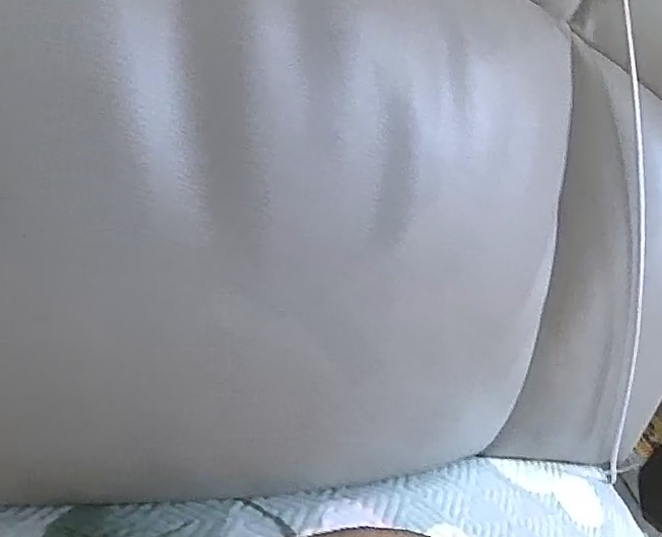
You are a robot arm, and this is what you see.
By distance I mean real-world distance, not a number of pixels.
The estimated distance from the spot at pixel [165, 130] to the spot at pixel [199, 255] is 6 centimeters.
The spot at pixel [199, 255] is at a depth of 27 centimeters.
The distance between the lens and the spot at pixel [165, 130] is 25 centimeters.
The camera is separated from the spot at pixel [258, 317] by 30 centimeters.
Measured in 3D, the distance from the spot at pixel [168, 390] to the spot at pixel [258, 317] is 5 centimeters.
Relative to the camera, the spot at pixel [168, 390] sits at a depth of 29 centimeters.
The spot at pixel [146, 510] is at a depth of 31 centimeters.
